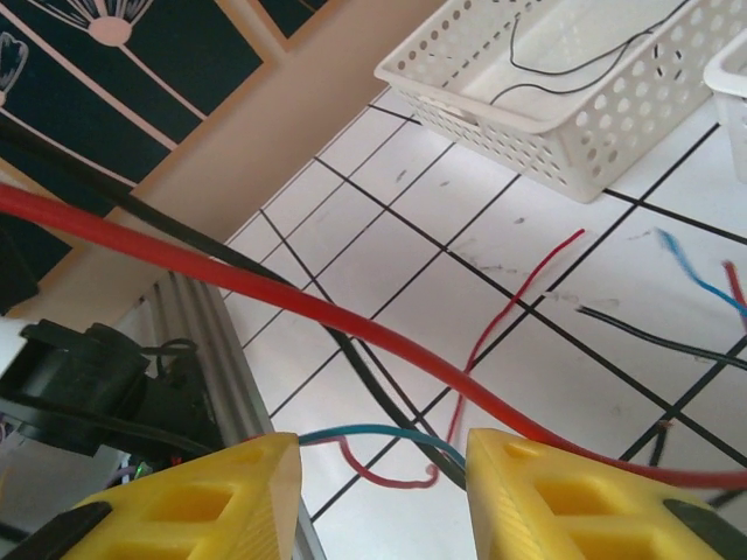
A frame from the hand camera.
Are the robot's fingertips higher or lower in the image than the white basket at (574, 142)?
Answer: lower
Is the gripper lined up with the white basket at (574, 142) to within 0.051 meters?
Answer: no
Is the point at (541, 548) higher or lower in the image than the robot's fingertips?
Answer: lower
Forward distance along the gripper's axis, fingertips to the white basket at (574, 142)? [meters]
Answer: about 0.219 meters
